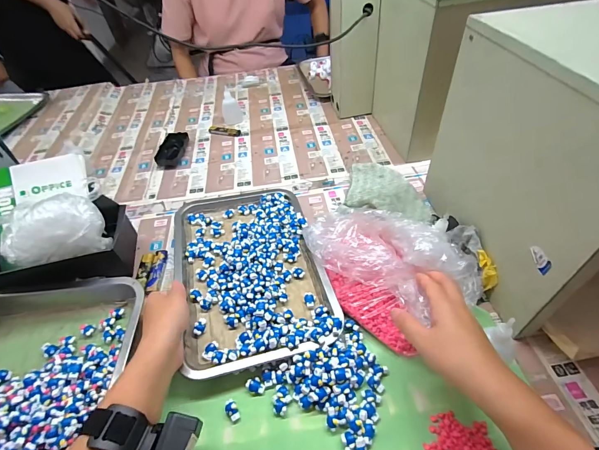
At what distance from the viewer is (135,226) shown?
0.592 m

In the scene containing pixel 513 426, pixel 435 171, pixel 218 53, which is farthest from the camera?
pixel 218 53

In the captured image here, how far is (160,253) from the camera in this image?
534 millimetres

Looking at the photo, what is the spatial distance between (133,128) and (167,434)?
784mm

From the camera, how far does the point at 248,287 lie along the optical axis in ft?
1.453

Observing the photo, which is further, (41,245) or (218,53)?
(218,53)

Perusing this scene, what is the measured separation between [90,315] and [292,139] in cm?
52.5

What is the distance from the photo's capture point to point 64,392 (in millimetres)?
377

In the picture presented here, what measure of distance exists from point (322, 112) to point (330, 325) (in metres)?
0.600

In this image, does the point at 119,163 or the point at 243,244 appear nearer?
the point at 243,244

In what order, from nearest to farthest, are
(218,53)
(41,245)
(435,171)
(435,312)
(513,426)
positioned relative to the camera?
(513,426) < (435,312) < (41,245) < (435,171) < (218,53)

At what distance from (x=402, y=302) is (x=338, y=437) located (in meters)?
0.164

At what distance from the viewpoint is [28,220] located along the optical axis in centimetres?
40.6

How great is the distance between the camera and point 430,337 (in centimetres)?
30.7

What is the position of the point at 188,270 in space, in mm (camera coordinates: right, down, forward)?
(-168, 69, 489)

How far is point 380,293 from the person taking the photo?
425 millimetres

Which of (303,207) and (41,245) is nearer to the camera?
(41,245)

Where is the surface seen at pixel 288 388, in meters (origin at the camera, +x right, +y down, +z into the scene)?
(-0.012, 0.188, 0.371)

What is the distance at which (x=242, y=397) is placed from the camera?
0.373 meters

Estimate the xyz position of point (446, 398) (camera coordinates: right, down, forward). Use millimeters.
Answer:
(163, 192, 354)

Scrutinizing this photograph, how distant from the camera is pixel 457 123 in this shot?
0.458 meters

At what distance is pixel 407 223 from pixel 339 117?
443 millimetres

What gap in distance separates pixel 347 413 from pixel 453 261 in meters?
0.216
